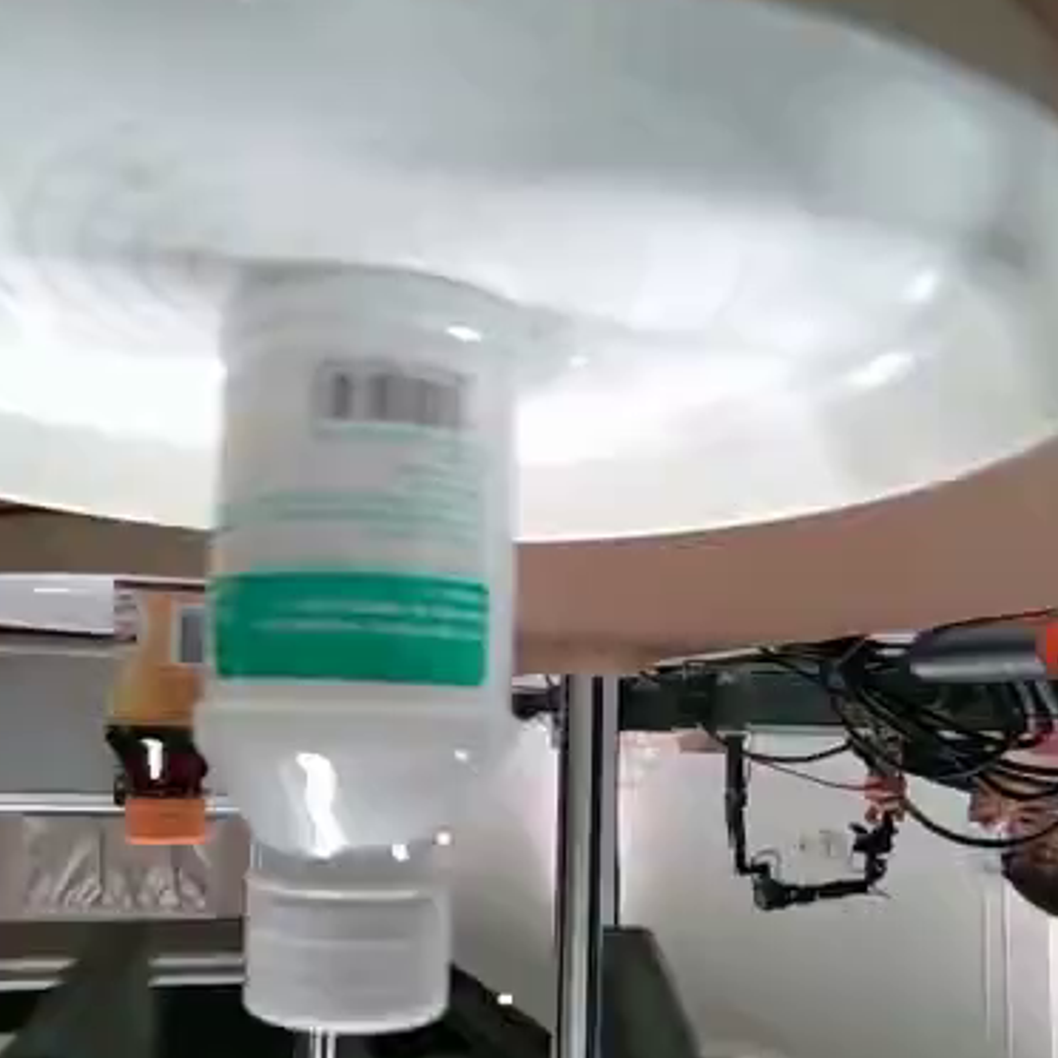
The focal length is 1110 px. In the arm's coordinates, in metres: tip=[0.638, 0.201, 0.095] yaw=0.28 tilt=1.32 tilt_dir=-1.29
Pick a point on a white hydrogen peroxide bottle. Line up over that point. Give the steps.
White hydrogen peroxide bottle: pixel (354, 715)
Spot straight below the gripper: (378, 967)
Error right in the picture ~ -0.002 m
Error up in the picture ~ 0.021 m
Picture right, in the arm's axes = (cos(yaw), sin(yaw)) = (cos(0.28), sin(0.28)) = (0.961, 0.276)
Picture up, in the arm's axes = (-sin(yaw), cos(yaw)) = (-0.276, 0.961)
Move = error right * picture right + error up * picture up = -0.002 * (0.961, 0.276) + 0.021 * (-0.276, 0.961) = (-0.008, 0.020) m
New position = tip + move = (0.638, 0.201) + (-0.008, 0.020) = (0.630, 0.221) m
Length of the move = sqrt((-0.008)**2 + 0.020**2) = 0.022 m
Lined up before the move (within 0.02 m)? 0.022 >= 0.02, so no
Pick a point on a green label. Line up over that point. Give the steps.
Green label: pixel (282, 624)
Spot straight below the gripper: (378, 967)
Error right in the picture ~ -0.011 m
Error up in the picture ~ 0.023 m
Picture right, in the arm's axes = (cos(yaw), sin(yaw)) = (cos(0.28), sin(0.28)) = (0.961, 0.276)
Picture up, in the arm's axes = (-sin(yaw), cos(yaw)) = (-0.276, 0.961)
Move = error right * picture right + error up * picture up = -0.011 * (0.961, 0.276) + 0.023 * (-0.276, 0.961) = (-0.017, 0.019) m
New position = tip + move = (0.638, 0.201) + (-0.017, 0.019) = (0.621, 0.220) m
Length of the move = sqrt((-0.017)**2 + 0.019**2) = 0.025 m
Lined up before the move (within 0.02 m)? 0.025 >= 0.02, so no
